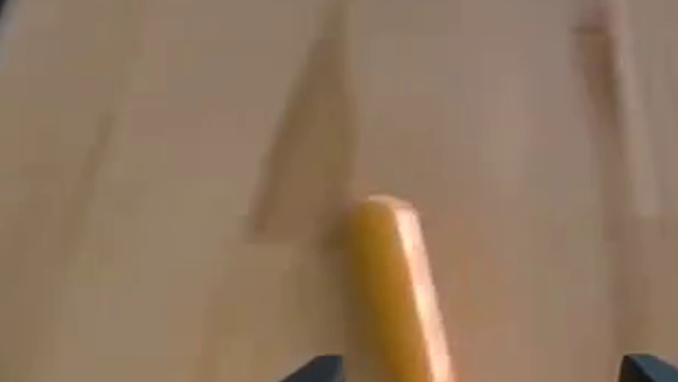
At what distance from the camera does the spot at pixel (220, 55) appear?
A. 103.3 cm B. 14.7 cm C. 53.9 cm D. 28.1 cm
D
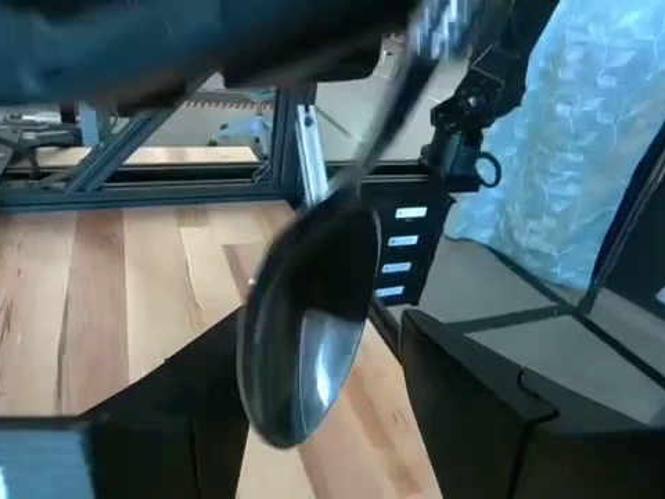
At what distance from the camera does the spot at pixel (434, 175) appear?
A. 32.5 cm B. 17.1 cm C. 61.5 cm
C
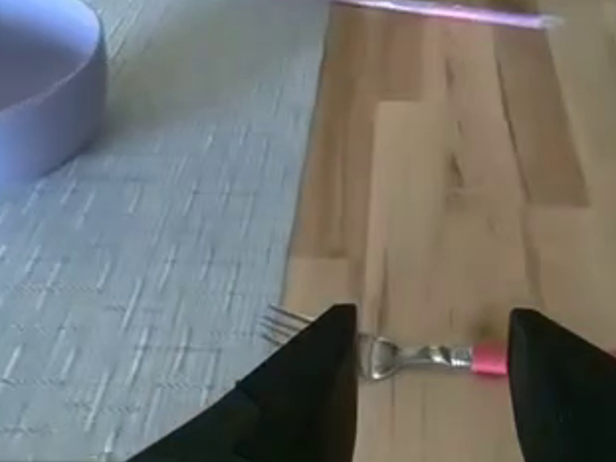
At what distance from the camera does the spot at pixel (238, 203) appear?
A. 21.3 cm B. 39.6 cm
B
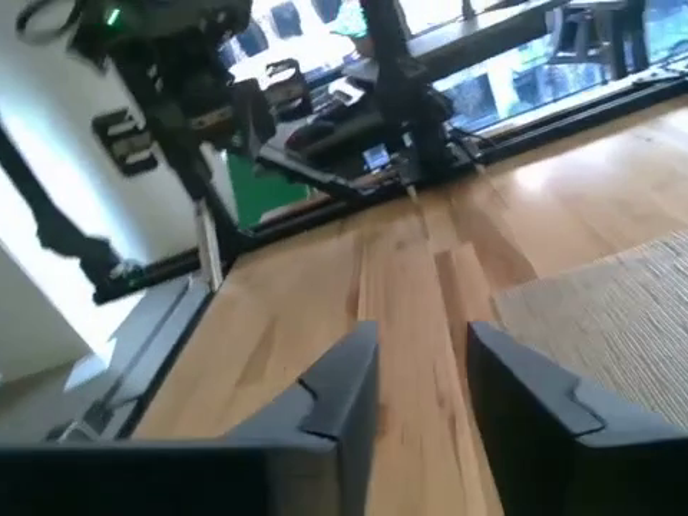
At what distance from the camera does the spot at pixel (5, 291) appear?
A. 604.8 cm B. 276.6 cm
B
